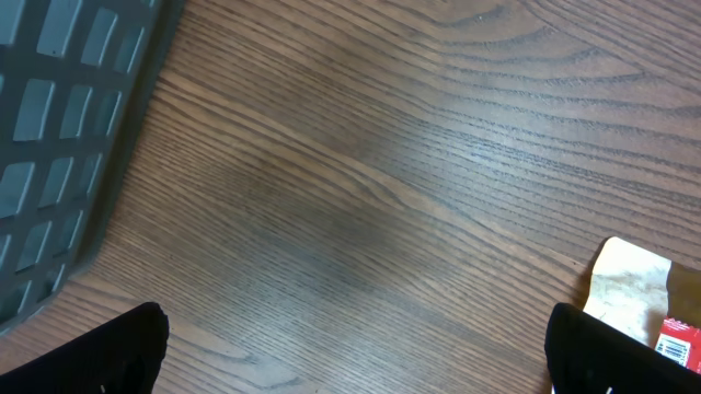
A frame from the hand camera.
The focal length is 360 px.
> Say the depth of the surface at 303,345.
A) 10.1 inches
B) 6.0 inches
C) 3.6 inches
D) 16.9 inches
A
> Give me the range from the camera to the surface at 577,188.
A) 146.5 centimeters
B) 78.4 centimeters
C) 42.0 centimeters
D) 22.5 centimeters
D
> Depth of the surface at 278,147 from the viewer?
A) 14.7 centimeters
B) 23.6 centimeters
B
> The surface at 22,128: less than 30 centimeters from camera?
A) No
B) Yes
B
